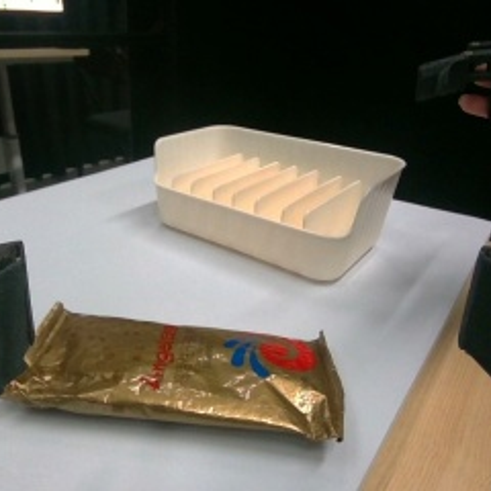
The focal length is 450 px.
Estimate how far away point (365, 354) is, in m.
0.313
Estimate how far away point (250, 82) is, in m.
1.393
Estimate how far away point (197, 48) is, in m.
1.524
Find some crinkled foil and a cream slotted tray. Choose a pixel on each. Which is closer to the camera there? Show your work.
Crinkled foil: pixel (115, 367), depth ~ 25.9 cm
Cream slotted tray: pixel (285, 197), depth ~ 43.9 cm
Comparison: 25.9 < 43.9
Closer to the camera: crinkled foil
